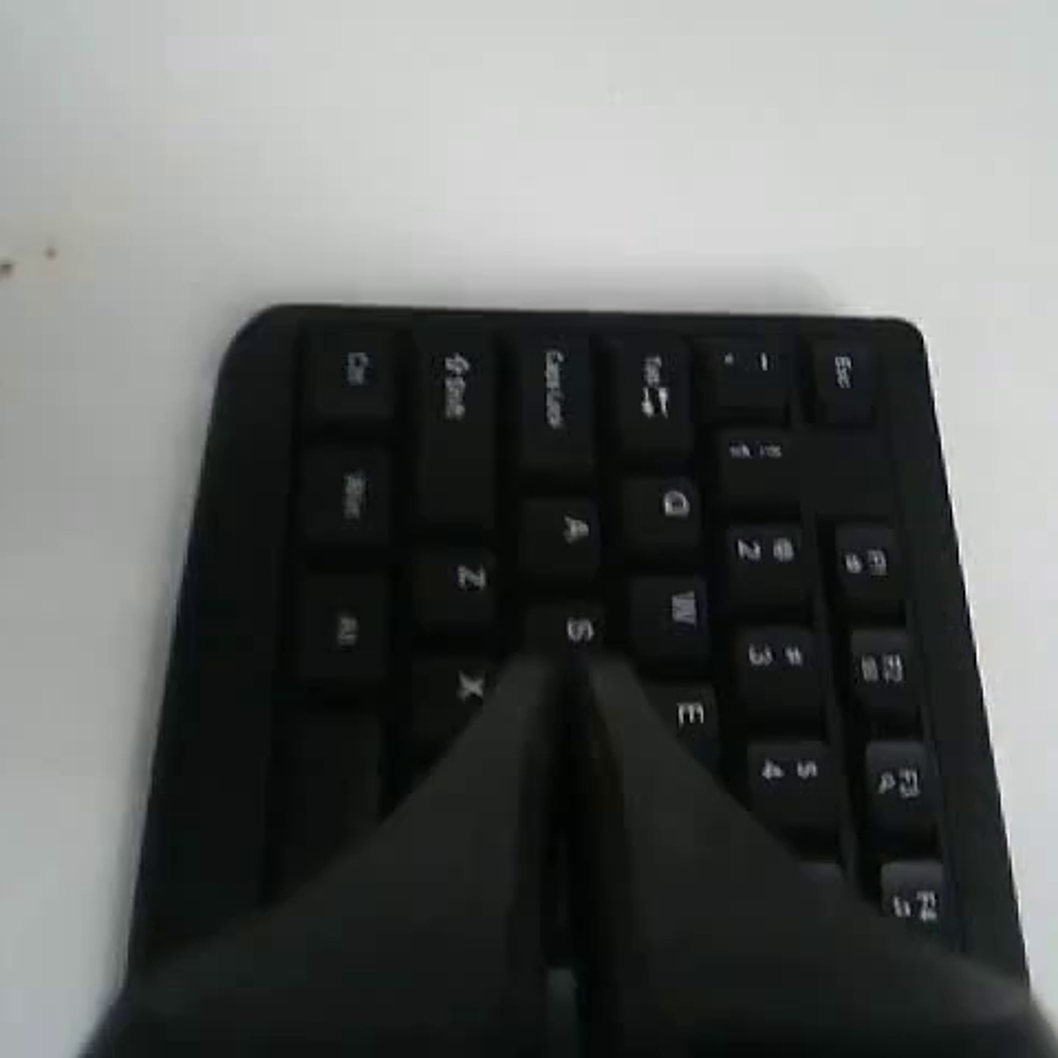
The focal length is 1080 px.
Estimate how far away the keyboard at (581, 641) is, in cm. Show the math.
Actual span ≈ 14.3 cm
Edges: (173, 640), (971, 642)
Span in pixels = √((971 − 173)² + (642 − 640)²) = 798 px
Distance = focal length × actual span ÷ span in pixels = 1080 × 14.3 ÷ 798 = 19.4 cm
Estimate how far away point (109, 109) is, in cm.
23.9
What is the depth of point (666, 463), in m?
0.205
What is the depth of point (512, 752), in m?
0.093
